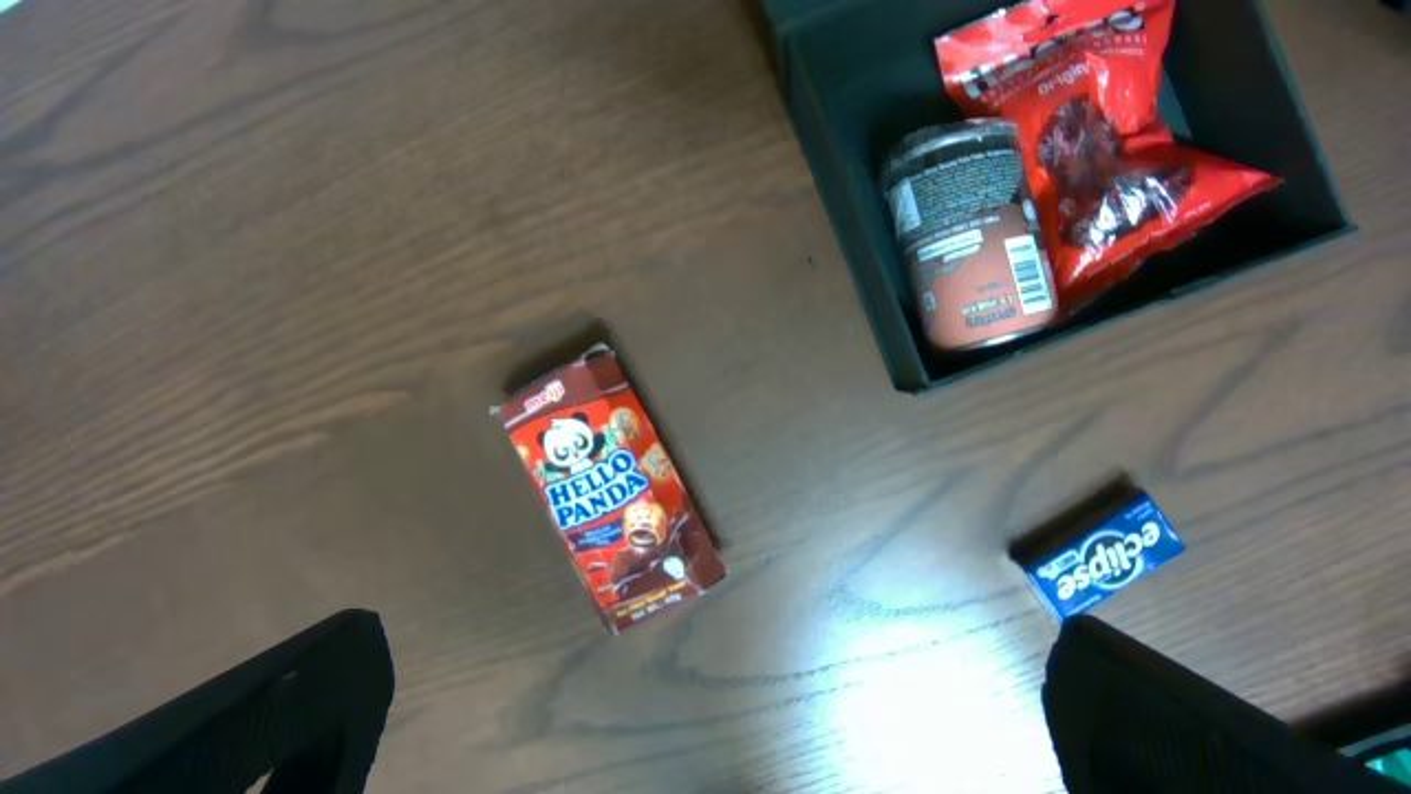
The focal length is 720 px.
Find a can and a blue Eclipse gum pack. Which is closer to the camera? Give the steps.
Can: at (953, 173), depth ≈ 33.6 cm
Blue Eclipse gum pack: at (1129, 543), depth ≈ 37.7 cm
Comparison: 33.6 < 37.7
Closer: can
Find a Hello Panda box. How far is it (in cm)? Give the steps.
Pixel: (625, 517)
Endpoints: (549, 373), (671, 605)
Apparent size = √((671 − 549)² + (605 − 373)²) = 262 px
Physical size ≈ 14.2 cm
Depth = focal length × physical size / apparent size = 720 × 14.2 / 262 = 39.0 cm
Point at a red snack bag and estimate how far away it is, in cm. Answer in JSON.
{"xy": [1050, 65], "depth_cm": 35.8}
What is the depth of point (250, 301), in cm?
45.8
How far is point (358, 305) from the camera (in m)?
0.45
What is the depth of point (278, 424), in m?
0.46
